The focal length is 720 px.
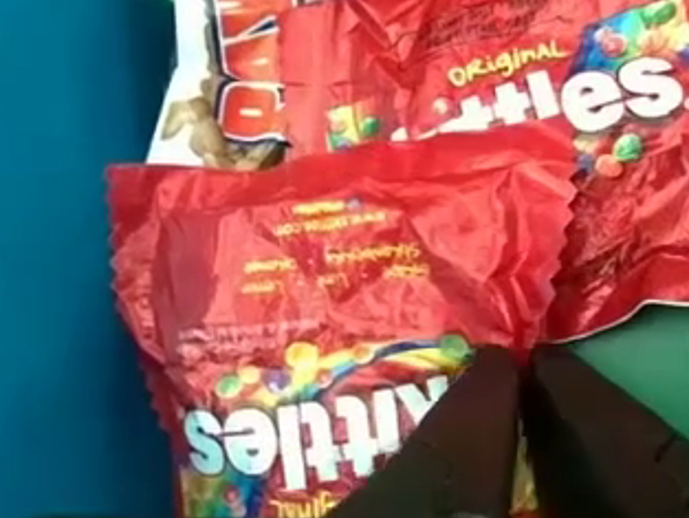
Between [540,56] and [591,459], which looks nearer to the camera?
[591,459]

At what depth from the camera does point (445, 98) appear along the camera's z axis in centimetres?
11.3

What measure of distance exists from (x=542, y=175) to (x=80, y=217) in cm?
7.7

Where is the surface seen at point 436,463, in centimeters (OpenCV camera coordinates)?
(0.9, 2.0, 6.8)

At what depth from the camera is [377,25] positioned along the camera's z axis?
0.391ft

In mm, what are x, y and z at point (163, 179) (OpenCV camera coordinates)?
(-30, -13, 124)

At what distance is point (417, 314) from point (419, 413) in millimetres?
15

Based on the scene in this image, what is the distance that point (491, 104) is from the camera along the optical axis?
109mm

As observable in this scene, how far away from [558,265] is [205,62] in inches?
2.83

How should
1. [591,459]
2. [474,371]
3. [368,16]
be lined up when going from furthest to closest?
[368,16] → [474,371] → [591,459]

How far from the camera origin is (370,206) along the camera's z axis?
0.110m

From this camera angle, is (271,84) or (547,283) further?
(271,84)

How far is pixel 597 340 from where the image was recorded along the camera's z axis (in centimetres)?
10.5

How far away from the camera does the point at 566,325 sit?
0.103m

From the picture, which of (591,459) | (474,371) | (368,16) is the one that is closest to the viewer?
(591,459)

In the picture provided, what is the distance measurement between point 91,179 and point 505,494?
9.5 cm

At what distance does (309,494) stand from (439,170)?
0.053 metres

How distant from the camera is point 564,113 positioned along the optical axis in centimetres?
10.4

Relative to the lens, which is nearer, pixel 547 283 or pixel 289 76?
pixel 547 283

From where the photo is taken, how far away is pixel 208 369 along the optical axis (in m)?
0.116

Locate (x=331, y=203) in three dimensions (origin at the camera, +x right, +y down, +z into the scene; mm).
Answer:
(-2, -9, 113)

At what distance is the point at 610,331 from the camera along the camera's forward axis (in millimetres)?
104
